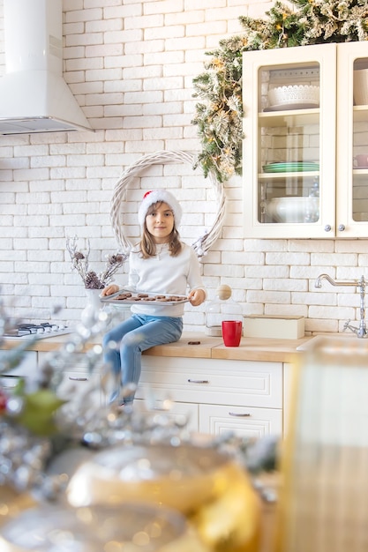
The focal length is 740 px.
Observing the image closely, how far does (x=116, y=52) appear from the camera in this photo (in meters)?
3.97

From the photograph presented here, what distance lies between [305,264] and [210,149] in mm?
729

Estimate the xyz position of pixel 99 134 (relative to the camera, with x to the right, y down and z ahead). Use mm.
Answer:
(-455, -761, 3998)

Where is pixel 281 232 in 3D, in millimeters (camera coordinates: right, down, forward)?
(436, -196, 3346)

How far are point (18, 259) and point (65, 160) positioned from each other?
622mm

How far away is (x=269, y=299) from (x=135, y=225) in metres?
0.82

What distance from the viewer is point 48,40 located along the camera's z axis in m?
3.89

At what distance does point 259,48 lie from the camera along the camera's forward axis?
345 cm

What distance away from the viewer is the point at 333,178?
10.6 feet

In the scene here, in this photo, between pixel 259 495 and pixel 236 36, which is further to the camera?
pixel 236 36

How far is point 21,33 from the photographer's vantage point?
12.7 feet

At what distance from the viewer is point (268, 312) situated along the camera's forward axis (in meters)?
3.70

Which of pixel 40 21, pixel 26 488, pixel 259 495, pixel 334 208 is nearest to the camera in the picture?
pixel 26 488

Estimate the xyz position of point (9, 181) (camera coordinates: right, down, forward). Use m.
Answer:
(-0.98, -0.53, 4.19)

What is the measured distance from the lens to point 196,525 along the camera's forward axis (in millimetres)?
682

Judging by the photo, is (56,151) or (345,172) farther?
(56,151)

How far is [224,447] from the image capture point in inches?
33.6

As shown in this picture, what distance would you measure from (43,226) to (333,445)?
3565mm

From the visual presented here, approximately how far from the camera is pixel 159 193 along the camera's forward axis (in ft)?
11.7

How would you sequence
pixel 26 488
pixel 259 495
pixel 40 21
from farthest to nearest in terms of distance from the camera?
pixel 40 21
pixel 259 495
pixel 26 488

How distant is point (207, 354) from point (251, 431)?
14.6 inches

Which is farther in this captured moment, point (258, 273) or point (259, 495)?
point (258, 273)

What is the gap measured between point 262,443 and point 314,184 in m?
2.57
